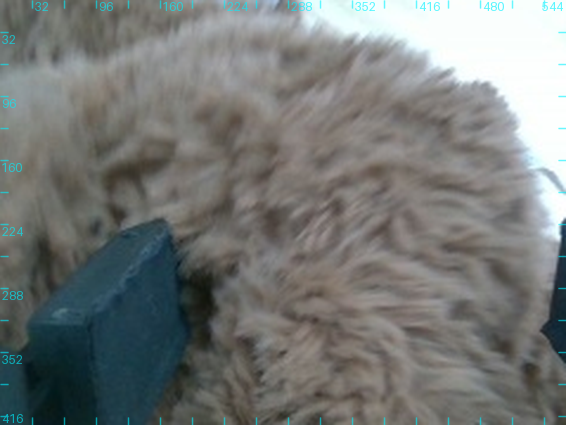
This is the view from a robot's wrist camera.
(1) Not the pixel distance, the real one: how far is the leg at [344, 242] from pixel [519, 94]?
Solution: 305 mm
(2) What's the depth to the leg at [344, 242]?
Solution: 85 mm
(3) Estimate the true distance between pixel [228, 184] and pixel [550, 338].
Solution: 62 mm
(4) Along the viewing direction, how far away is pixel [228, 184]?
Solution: 90 mm
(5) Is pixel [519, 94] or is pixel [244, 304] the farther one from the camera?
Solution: pixel [519, 94]
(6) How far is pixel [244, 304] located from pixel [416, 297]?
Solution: 27 mm
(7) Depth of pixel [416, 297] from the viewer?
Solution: 81 mm
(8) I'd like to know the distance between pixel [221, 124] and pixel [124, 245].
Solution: 27 mm
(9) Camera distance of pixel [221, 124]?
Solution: 94 mm
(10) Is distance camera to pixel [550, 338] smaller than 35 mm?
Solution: no
